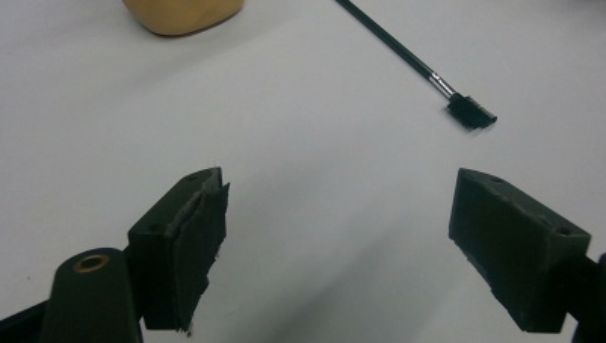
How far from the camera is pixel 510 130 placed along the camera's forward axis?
0.651 ft

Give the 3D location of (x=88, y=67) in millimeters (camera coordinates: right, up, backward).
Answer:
(-136, 66, -208)

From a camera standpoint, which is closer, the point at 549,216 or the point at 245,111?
the point at 549,216

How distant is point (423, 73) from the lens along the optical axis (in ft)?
0.726

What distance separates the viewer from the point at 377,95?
20.8 cm

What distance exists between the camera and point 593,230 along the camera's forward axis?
16.4 cm

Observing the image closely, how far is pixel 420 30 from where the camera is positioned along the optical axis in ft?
0.826

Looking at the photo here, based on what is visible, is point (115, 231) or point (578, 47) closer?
point (115, 231)

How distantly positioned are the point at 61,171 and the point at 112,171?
0.025 m

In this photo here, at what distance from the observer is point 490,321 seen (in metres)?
0.137

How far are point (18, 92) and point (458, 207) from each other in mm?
240

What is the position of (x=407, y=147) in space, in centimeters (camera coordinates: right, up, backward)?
(6.0, 1.4, -18.7)

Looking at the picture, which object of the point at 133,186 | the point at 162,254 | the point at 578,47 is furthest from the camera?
the point at 578,47

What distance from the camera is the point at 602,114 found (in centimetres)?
21.2

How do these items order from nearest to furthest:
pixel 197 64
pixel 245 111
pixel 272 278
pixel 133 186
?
pixel 272 278
pixel 133 186
pixel 245 111
pixel 197 64

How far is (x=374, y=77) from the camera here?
0.218 metres

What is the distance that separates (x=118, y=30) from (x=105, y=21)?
16mm

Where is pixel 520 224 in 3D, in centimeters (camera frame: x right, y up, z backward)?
(4.8, -1.2, -7.1)

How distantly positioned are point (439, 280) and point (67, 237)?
0.167 meters

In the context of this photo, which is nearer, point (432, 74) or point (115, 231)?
point (115, 231)

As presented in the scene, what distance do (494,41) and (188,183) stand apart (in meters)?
0.265

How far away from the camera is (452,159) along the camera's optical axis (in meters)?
0.184

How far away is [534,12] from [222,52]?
268mm
